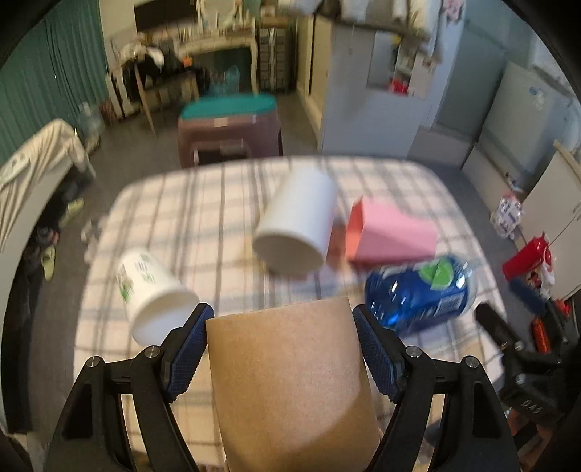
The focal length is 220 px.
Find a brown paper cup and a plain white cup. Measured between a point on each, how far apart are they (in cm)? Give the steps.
Brown paper cup: pixel (291, 384), depth ≈ 7.4 cm
Plain white cup: pixel (291, 238), depth ≈ 18.3 cm
Offset in the image plane ≈ 6.0 cm
Depth offset = 18.3 - 7.4 = 10.9 cm
Total distance = √(offset in the image plane² + depth offset²) = √(6.0² + 10.9²) = 12.4 cm
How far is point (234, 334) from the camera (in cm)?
9.0
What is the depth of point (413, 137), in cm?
110.3
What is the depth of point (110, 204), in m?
1.012
